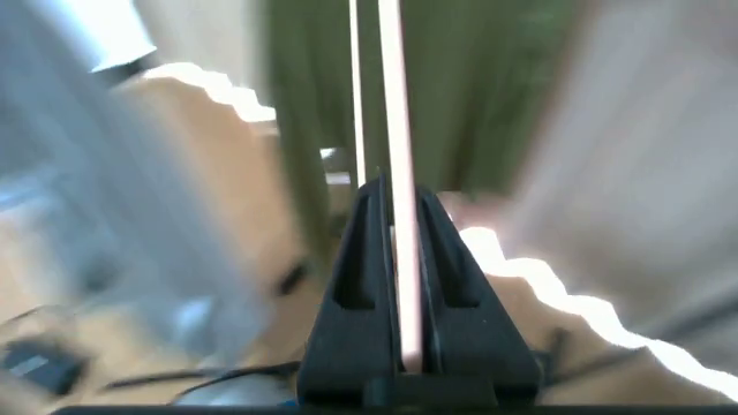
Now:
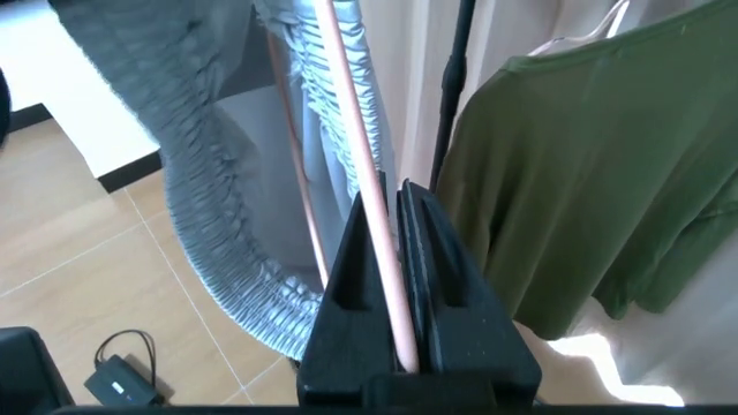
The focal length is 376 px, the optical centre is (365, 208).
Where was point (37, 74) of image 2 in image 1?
out of view
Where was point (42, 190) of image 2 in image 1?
out of view
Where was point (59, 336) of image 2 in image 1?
out of view
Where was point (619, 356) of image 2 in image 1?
[496, 238]
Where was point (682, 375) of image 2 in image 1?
[539, 242]
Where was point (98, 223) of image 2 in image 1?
out of view
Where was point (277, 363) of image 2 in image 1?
hidden
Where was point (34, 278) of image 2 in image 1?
out of view
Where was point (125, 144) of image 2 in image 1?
out of view
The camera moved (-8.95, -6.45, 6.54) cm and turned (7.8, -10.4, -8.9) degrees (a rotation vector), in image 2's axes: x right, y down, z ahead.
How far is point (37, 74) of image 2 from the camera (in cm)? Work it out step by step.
Match in image 1: out of view, so can't triangulate
Depth by eye ≈ 128.9 cm
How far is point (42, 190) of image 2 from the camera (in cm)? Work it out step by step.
Match in image 1: out of view, so can't triangulate
Depth by eye ≈ 163.1 cm
